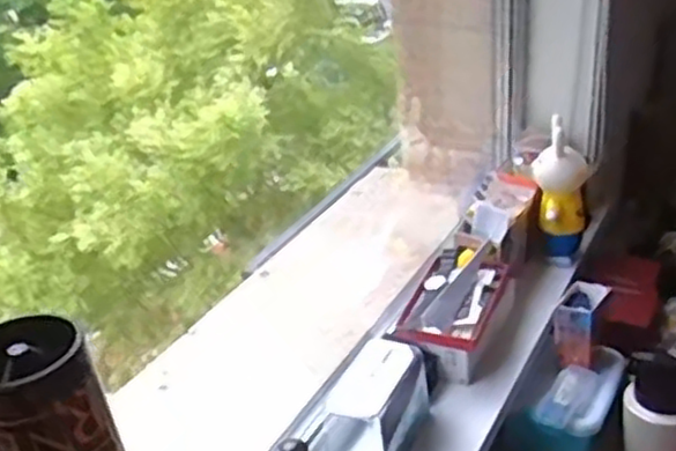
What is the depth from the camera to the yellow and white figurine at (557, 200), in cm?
119.7
